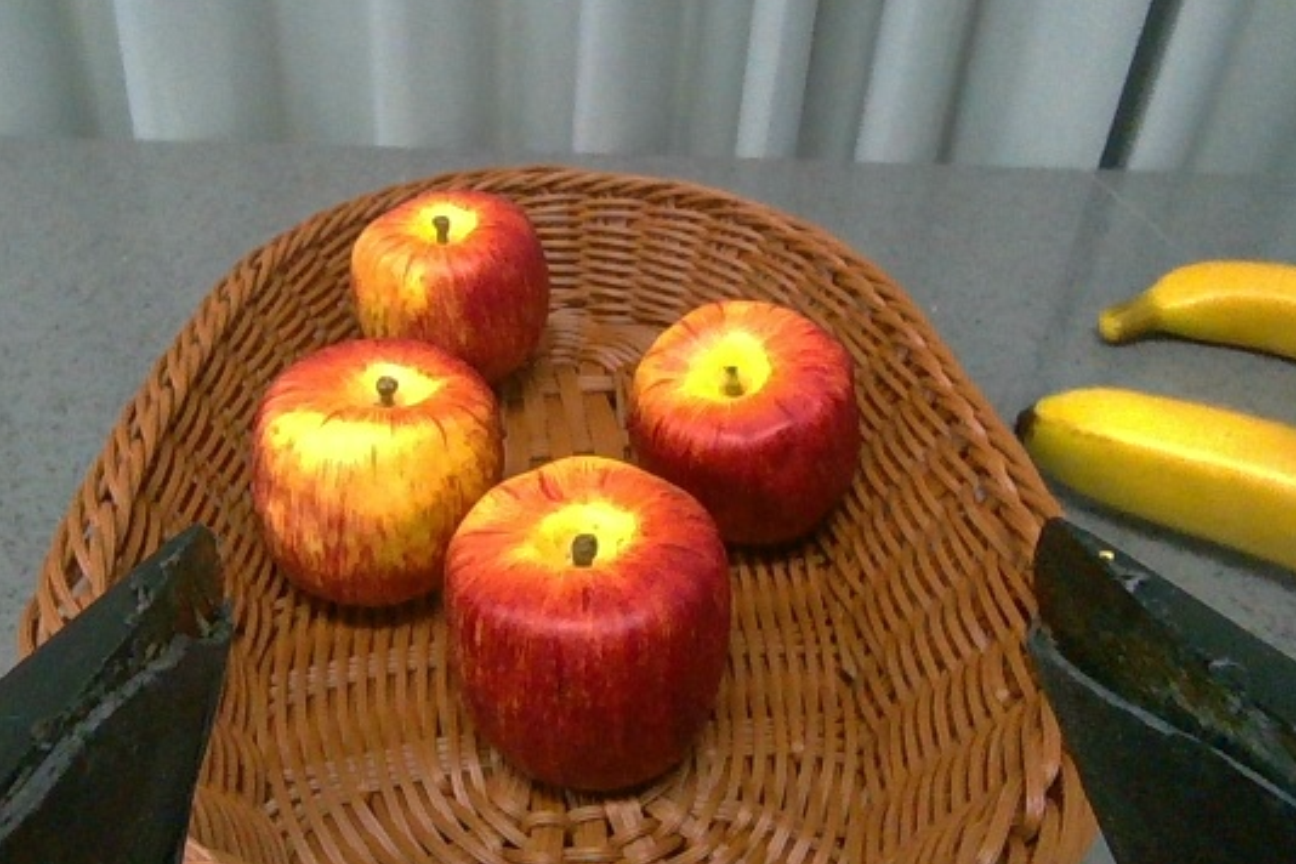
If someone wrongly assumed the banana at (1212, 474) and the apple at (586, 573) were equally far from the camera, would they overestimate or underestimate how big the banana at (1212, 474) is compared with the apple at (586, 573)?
underestimate
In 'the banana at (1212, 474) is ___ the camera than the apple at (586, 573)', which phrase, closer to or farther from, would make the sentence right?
farther from
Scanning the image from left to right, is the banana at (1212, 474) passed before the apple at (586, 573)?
no
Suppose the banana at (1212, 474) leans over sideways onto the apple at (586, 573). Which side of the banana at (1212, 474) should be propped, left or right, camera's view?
left
